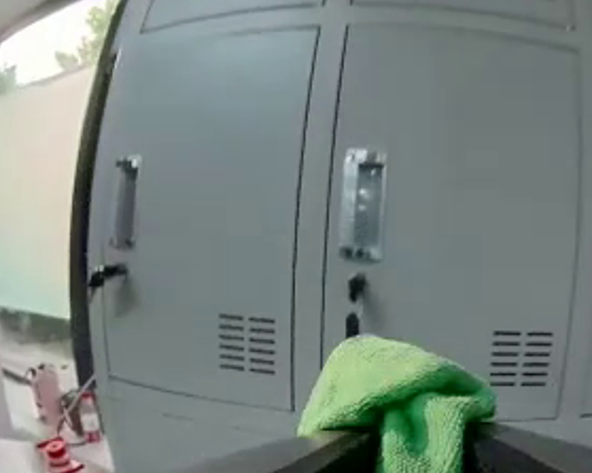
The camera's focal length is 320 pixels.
Prompt: Is it more than 200 mm from the camera to point column 253, row 261? True or false?
Response: True

Prompt: the depth at the cloth at column 408, row 457? Tell me briefly.
Response: 80 mm, roughly.

Prompt: Checking: how far is the doors at column 448, row 217 from my camera right now? Tell me briefly.
Response: I'd say 285 mm.

Prompt: Which sits further from the lens, point column 183, row 261 or point column 520, row 427? Tell me briefly.
Response: Looks like point column 183, row 261.

